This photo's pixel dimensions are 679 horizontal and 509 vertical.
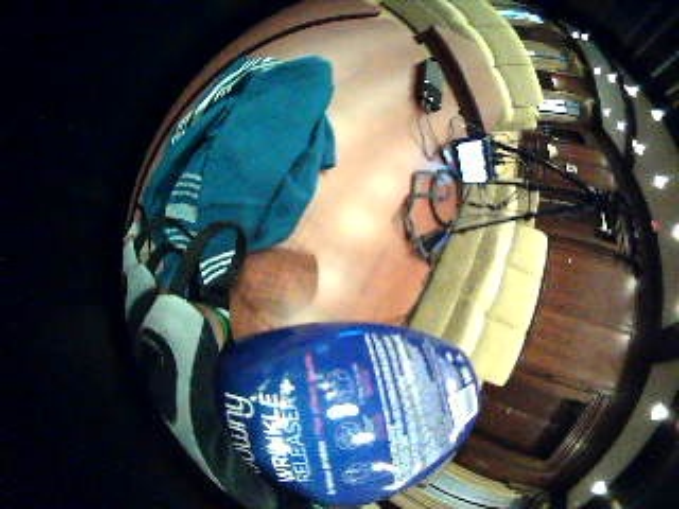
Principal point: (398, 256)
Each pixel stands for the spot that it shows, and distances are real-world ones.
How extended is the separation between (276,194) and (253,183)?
1.32 inches

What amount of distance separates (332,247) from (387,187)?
13.2cm

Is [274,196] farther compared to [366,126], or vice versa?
[366,126]

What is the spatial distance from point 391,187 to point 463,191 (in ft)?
0.85

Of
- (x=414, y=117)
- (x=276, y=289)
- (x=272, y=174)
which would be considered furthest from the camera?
(x=414, y=117)

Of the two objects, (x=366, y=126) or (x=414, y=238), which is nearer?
(x=366, y=126)

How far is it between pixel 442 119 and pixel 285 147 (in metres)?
0.38

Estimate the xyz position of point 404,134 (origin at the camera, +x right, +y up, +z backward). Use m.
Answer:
(0.011, 0.228, -0.272)

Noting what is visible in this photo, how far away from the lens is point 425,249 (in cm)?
36.6

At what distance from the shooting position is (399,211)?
0.31 meters

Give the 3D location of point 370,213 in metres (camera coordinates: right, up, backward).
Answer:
(-0.044, 0.068, -0.264)

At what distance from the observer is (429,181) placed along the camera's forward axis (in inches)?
13.41

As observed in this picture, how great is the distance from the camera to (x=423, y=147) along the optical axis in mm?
311

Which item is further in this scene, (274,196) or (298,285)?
(298,285)

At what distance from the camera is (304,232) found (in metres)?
0.21

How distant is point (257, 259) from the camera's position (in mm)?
168

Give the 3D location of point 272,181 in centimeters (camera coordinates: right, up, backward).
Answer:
(-13.0, 7.8, -13.7)

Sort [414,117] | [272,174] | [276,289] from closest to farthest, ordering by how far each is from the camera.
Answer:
[272,174] < [276,289] < [414,117]

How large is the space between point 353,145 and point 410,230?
183 mm

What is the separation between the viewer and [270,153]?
121mm

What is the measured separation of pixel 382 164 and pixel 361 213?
9.1 cm

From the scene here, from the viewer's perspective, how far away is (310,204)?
0.20 meters

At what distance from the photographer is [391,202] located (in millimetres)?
289
